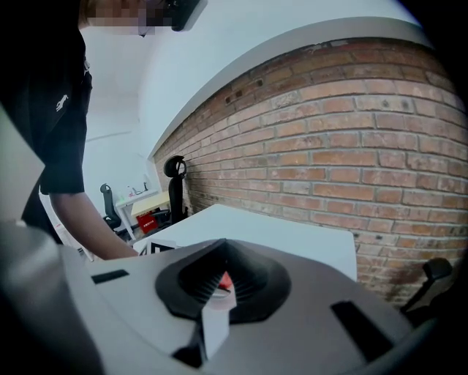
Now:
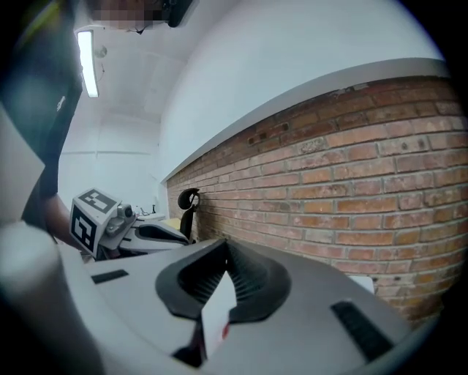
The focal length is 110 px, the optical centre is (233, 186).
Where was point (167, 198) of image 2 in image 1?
[156, 174]
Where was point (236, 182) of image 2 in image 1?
[217, 143]
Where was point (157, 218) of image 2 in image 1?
[150, 194]
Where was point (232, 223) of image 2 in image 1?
[218, 184]
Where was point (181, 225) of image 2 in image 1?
[170, 193]
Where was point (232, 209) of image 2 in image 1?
[216, 171]
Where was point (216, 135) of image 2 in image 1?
[192, 98]
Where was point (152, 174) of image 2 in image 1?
[137, 152]
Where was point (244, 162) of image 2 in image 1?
[223, 122]
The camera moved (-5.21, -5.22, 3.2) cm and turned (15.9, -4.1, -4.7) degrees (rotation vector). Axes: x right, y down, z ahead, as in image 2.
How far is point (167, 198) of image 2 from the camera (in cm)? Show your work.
Same point in image 1: (156, 174)
Lens distortion: too large to triangulate
Depth ≈ 211.9 cm
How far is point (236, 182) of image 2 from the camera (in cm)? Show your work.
Same point in image 1: (217, 143)
Lens distortion: small
Corrected for the turn = (217, 143) rotated by (-15.9, 4.1, 4.7) degrees = (228, 175)
Disparity in x = 228 - 236 = -8 px, too small to triangulate
Depth ≈ 64.7 cm
